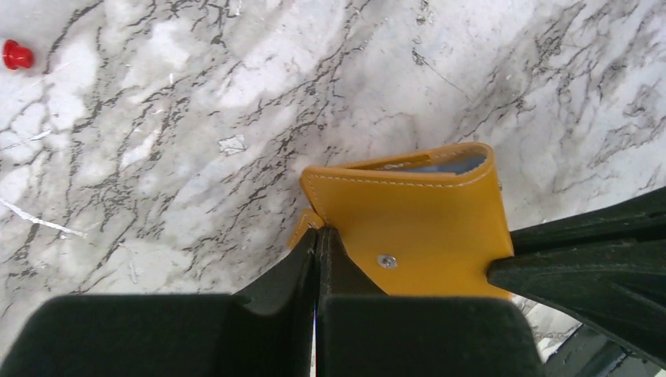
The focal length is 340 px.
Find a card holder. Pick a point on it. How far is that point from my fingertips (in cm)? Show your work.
Where the fingertips would meet: at (319, 235), depth ≈ 14.9 cm
Card holder: at (410, 204), depth ≈ 11.9 cm
Forward = object depth - fingertip depth = 11.9 - 14.9 = -3.0 cm
Right of the fingertips ≈ 3.3 cm
Down from the fingertips ≈ -1.4 cm
Distance = sqrt(forward^2 + right^2 + down^2) = sqrt((-3.0)^2 + 3.3^2 + (-1.4)^2) = 4.7 cm
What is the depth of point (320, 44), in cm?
15.2
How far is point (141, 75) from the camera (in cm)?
13.3
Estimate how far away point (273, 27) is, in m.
0.144
